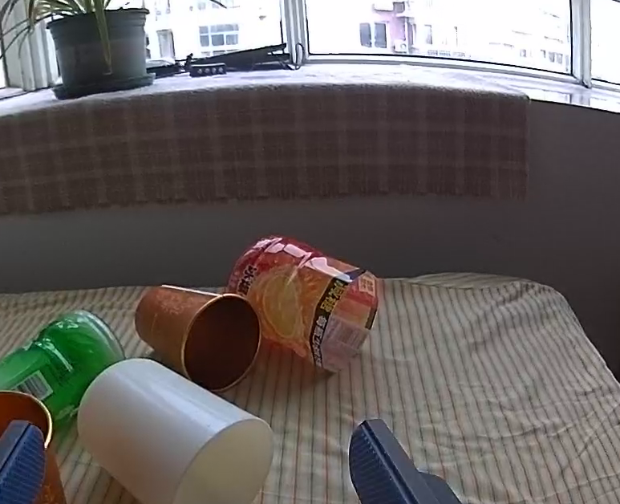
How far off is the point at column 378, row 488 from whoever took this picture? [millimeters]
94 mm or so.
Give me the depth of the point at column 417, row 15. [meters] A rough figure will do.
Somewhere near 1.22 m.
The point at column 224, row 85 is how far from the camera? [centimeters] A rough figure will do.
I'd say 54 cm.
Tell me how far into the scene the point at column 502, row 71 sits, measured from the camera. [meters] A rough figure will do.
About 1.28 m from the camera.
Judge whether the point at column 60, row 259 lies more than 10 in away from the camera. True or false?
true
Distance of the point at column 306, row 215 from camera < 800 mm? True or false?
true
